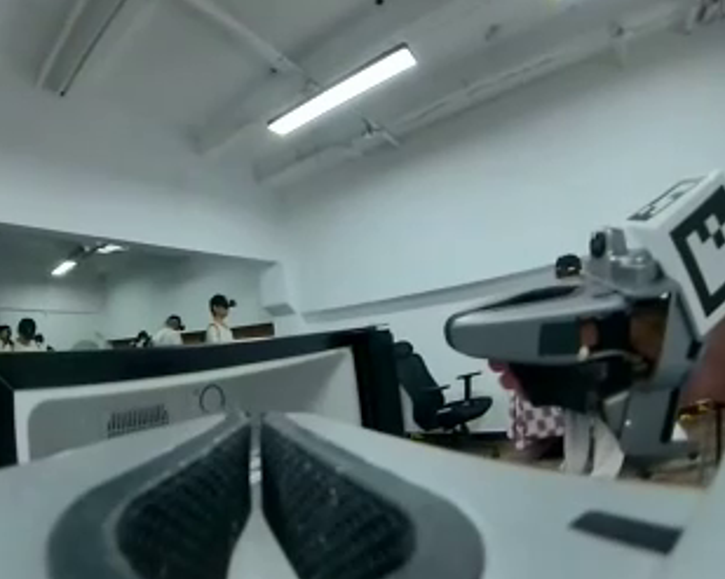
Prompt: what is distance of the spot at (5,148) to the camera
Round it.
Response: Around 152 cm.

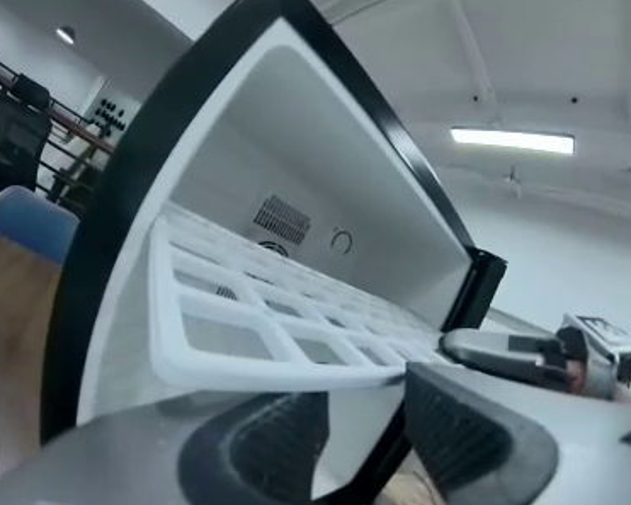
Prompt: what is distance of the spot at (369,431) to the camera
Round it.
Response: Around 35 cm.

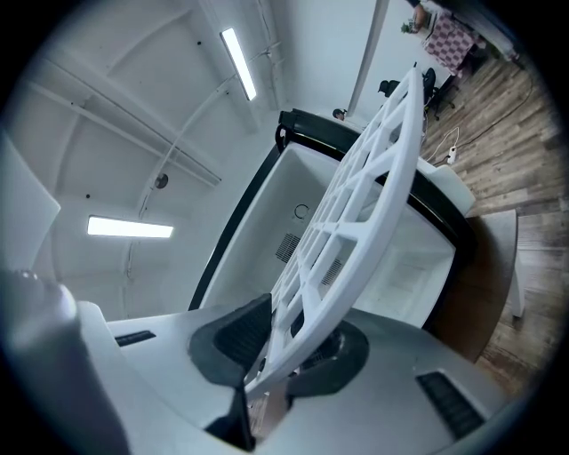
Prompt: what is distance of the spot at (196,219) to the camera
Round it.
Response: Around 273 cm.

